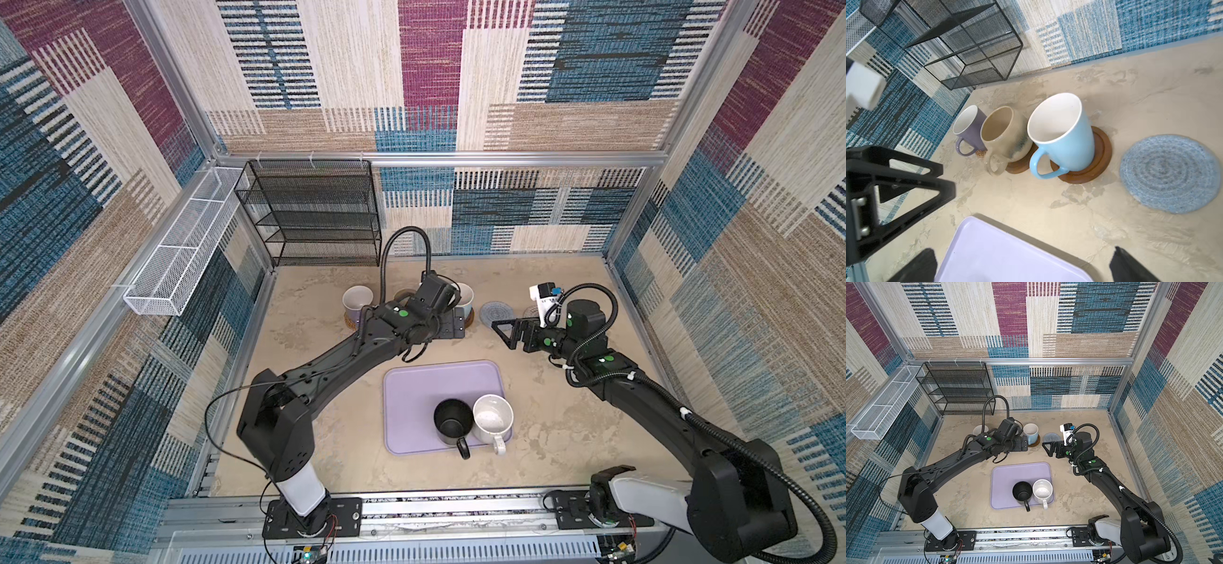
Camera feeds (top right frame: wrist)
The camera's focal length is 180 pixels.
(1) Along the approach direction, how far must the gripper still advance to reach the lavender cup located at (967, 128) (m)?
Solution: 0.356 m
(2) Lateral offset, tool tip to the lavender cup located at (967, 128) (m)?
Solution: left: 0.129 m
